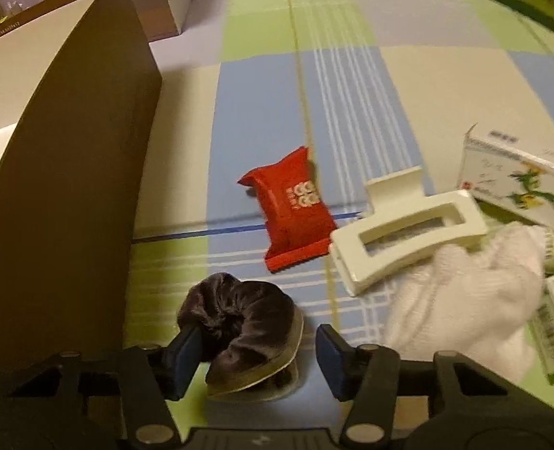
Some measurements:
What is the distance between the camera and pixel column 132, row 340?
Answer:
18 cm
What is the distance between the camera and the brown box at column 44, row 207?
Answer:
13 cm
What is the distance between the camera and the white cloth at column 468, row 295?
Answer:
13 cm
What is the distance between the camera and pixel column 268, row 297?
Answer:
15 cm
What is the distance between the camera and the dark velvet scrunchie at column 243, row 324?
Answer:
14 cm
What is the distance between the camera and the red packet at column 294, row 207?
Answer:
19 cm
